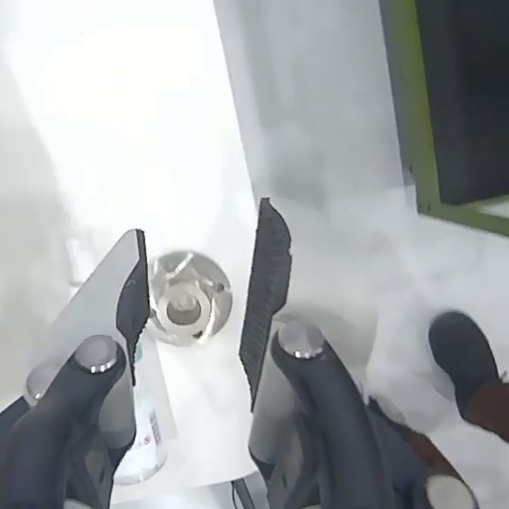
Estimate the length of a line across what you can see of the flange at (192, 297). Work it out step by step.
True size: about 5.4 cm
Endpoints: (192, 251), (192, 345)
Apparent size = 345 - 251 = 94 px
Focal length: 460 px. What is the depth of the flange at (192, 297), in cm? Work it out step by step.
Distance from the camera = focal length * true size / apparent size = 460 * 5.4 / 94 = 26.4 cm
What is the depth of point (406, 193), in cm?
87.1
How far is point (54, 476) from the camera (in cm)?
6.7
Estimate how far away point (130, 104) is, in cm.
24.7
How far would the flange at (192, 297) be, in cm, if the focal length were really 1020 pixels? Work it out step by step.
Distance from the camera = focal length * true size / apparent size = 1020 * 5.4 / 94 = 58.6 cm
